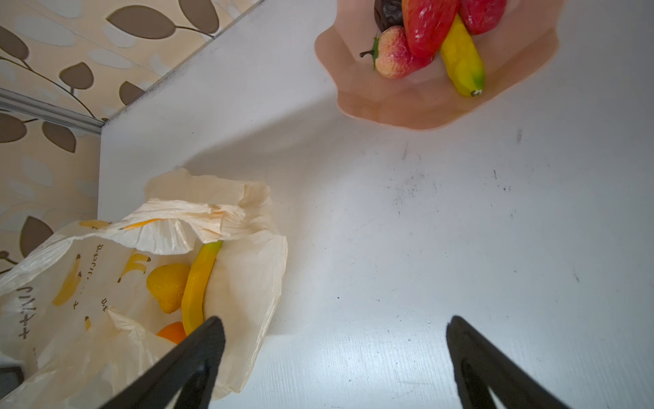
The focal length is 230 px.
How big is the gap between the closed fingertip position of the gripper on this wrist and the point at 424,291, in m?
0.203

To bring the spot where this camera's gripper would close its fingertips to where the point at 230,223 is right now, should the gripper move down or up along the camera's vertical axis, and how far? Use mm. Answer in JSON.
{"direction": "up", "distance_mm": 36}

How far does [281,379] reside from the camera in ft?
1.072

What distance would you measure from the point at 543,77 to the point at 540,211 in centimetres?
13.3

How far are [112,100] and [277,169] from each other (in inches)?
25.24

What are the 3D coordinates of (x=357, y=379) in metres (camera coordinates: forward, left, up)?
(0.282, -0.027, -0.208)

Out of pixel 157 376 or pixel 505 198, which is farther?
pixel 505 198

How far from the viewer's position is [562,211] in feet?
0.722

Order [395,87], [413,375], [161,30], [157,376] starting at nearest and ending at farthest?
[157,376] → [413,375] → [395,87] → [161,30]

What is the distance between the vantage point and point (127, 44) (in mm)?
510

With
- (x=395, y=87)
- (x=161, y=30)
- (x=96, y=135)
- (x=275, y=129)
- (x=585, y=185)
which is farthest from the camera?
(x=96, y=135)

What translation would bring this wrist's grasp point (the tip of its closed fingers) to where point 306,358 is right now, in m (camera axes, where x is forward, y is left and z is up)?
(0.220, 0.039, -0.155)

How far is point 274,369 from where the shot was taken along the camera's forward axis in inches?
13.13

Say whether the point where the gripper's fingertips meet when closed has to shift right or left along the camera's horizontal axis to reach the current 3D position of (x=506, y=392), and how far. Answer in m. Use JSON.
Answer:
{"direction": "right", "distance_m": 0.044}

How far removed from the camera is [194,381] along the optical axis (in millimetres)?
85

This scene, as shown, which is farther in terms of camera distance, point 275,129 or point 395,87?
point 275,129

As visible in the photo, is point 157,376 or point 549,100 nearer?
point 157,376

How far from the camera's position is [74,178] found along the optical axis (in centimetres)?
65.9

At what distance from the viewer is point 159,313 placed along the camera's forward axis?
0.415 meters

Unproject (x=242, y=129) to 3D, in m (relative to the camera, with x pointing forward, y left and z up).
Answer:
(0.425, 0.173, 0.121)

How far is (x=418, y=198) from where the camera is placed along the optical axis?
0.277 metres

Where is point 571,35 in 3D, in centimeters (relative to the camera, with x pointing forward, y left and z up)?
(23.3, -24.1, 15.8)

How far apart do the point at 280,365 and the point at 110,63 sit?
0.731 meters

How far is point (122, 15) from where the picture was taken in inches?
17.92

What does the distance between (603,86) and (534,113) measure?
56mm

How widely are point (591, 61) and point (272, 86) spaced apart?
0.411 meters

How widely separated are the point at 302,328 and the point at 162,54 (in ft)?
2.146
